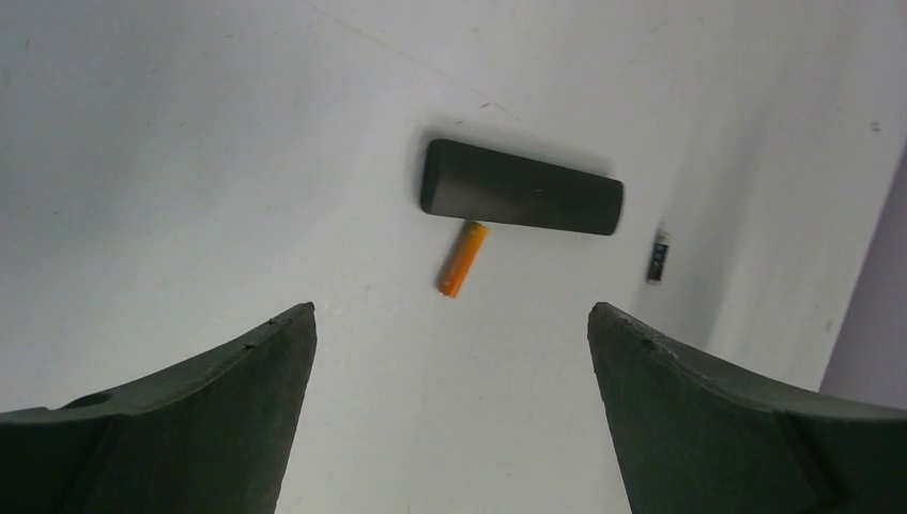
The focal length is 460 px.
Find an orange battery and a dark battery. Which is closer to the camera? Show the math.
Orange battery: at (474, 230), depth ≈ 25.3 cm
Dark battery: at (662, 238), depth ≈ 36.6 cm
Depths: 25.3 < 36.6
Answer: orange battery
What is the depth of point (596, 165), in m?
0.307
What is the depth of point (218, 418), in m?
0.088
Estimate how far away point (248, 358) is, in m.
0.101
